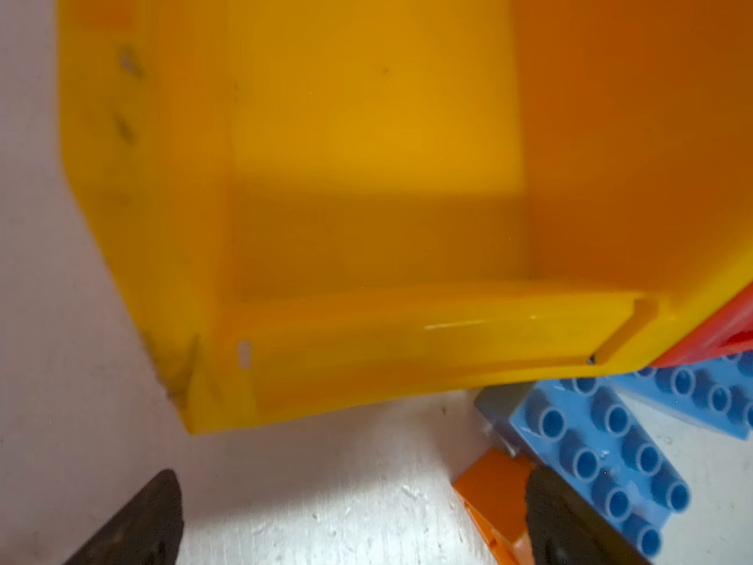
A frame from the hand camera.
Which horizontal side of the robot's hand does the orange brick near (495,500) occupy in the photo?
right

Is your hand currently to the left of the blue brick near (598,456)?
yes

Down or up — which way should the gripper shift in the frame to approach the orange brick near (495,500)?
down

